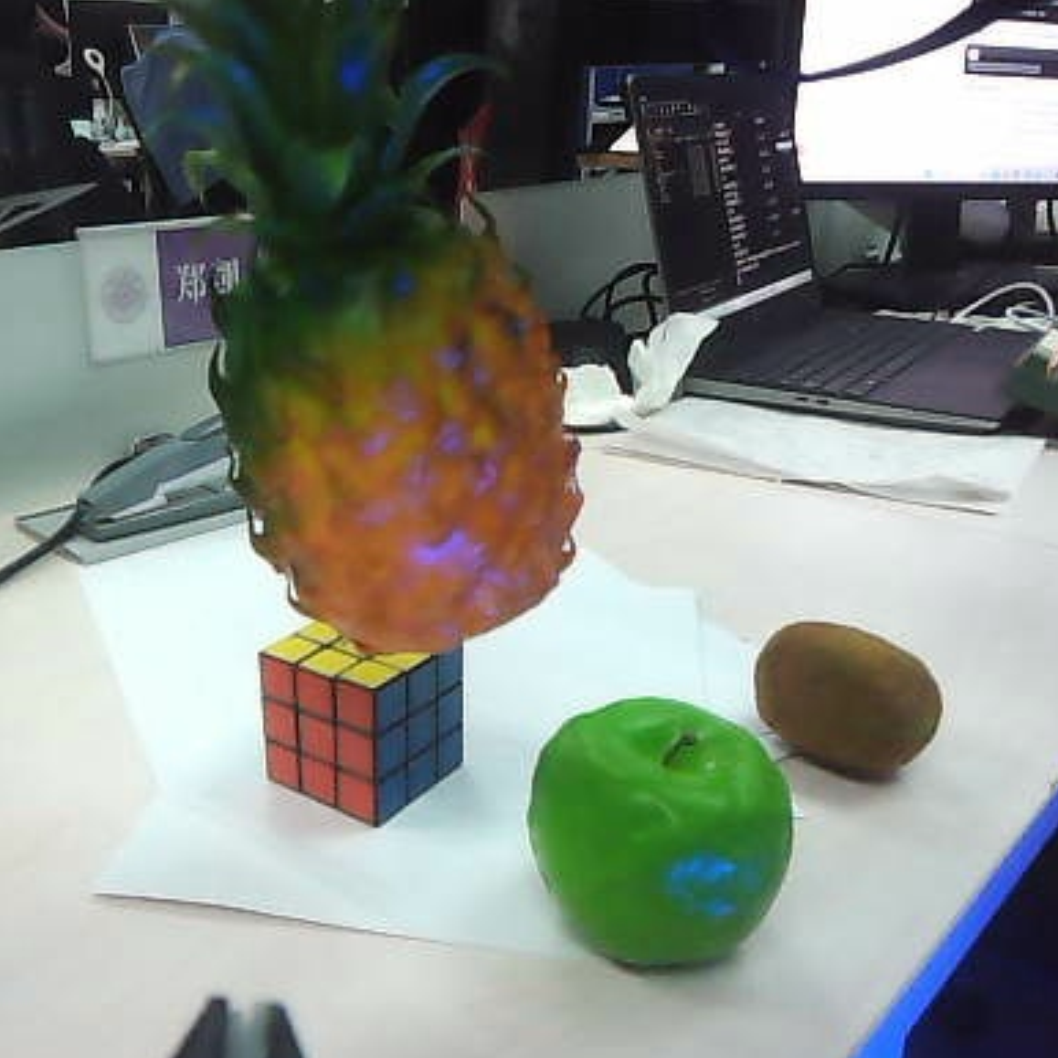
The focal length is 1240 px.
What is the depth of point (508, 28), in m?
1.144
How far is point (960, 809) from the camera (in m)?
0.468
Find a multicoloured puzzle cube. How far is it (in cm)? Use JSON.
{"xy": [363, 722], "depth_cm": 44.6}
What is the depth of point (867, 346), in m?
1.108
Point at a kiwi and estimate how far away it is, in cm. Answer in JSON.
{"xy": [842, 700], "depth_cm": 48.0}
